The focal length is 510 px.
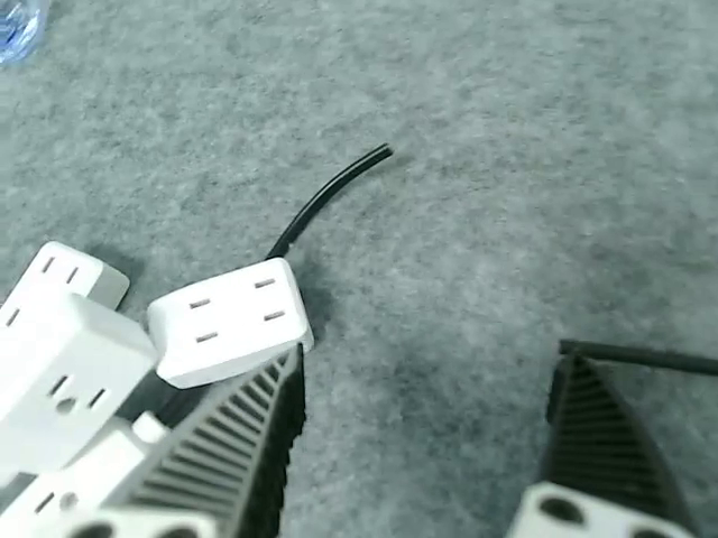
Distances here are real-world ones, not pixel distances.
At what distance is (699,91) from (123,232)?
204 mm

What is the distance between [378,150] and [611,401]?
10.1 cm

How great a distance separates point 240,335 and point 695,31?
0.608 feet

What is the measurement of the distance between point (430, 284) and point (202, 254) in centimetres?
7.9

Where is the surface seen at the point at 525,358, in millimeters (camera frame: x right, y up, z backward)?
(49, -25, -147)

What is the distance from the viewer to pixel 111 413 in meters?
0.131

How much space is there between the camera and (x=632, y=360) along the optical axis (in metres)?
0.142

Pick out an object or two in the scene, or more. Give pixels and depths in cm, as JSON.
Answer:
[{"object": "white outlet socket", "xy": [229, 319], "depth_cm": 14.2}]

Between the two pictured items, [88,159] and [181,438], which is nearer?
[181,438]

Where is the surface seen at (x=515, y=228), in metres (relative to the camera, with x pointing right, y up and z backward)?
(0.051, 0.014, -0.162)

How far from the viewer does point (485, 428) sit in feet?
0.469

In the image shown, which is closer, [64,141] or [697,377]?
[697,377]

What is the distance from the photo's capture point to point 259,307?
5.65 inches

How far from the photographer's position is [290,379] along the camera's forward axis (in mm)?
111

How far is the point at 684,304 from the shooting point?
14.6cm

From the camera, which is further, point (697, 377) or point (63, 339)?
point (697, 377)

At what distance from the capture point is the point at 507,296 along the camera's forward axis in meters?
0.154

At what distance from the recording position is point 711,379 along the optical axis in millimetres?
138
